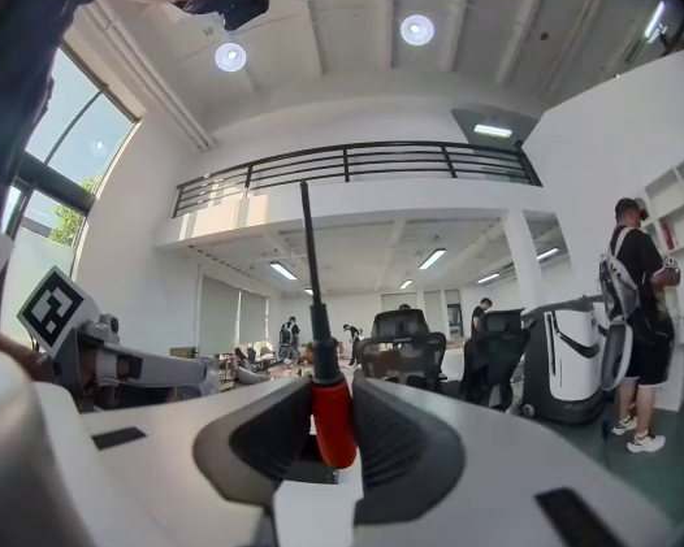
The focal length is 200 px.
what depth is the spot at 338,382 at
Approximately 9.6 cm

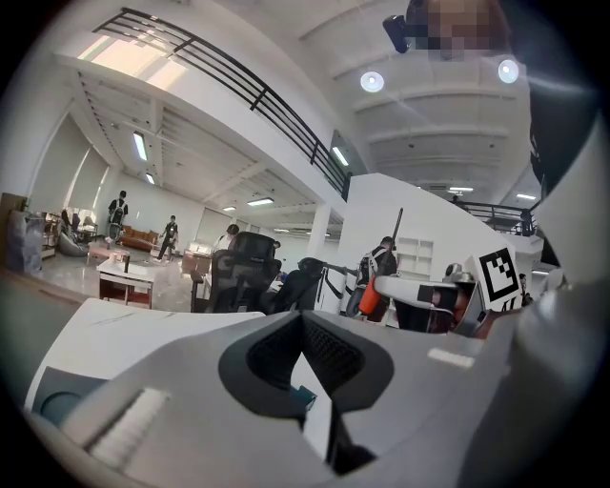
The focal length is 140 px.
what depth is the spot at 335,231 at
Approximately 534.6 cm

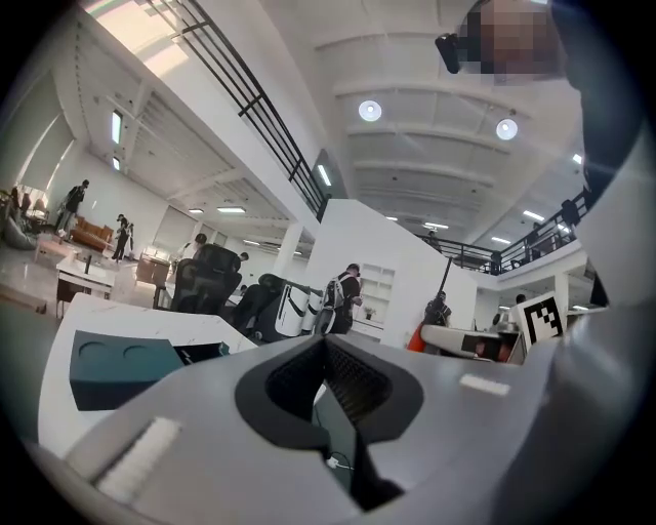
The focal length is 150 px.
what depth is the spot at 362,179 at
Approximately 607.5 cm

